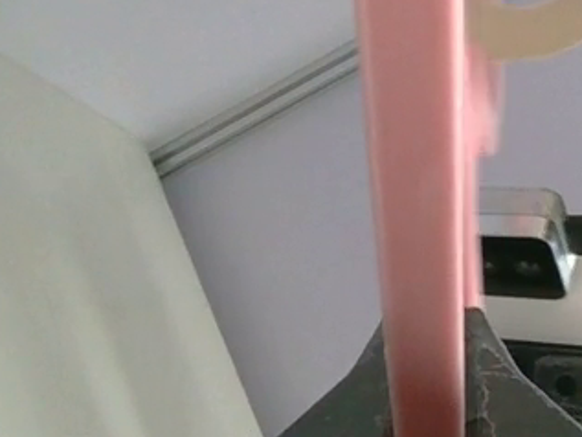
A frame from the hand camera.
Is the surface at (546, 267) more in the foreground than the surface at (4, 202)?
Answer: Yes.
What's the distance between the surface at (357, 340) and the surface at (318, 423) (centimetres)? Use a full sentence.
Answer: In the real scene, the surface at (357, 340) and the surface at (318, 423) are separated by 85.2 cm, point to point.
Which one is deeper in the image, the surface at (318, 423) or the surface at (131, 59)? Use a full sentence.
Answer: In terms of distance to the camera, between the surface at (131, 59) and the surface at (318, 423) the larger belongs to the surface at (131, 59).
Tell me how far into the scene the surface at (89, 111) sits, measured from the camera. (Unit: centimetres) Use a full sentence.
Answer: The surface at (89, 111) appears at a camera distance of 92.2 cm.
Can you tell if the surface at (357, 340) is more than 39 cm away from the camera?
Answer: Yes.
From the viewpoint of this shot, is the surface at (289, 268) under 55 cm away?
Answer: No.
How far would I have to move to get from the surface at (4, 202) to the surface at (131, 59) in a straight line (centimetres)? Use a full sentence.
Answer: In the real scene, the surface at (4, 202) and the surface at (131, 59) are separated by 26.9 cm, point to point.
